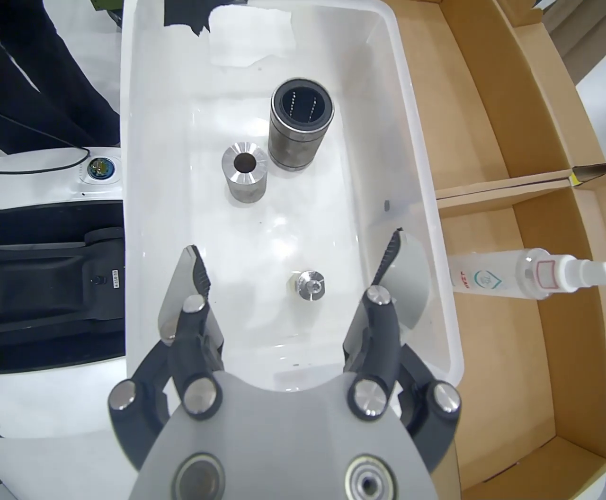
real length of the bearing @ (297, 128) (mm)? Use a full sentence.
End to end, the bearing @ (297, 128) spans about 81 millimetres.
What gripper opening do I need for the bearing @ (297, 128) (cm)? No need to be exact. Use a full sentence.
The physical width of the bearing @ (297, 128) comes out to 5 centimetres.
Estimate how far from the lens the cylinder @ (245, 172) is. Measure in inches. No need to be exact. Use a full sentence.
The cylinder @ (245, 172) appears at a camera distance of 8 inches.
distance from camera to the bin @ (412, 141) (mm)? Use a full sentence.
The bin @ (412, 141) appears at a camera distance of 160 millimetres.
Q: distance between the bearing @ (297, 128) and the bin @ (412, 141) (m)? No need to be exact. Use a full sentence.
Going straight from the bearing @ (297, 128) to the bin @ (412, 141) covers 0.09 metres.
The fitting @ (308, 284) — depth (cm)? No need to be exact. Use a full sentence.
The estimated depth of the fitting @ (308, 284) from the camera is 19 centimetres.
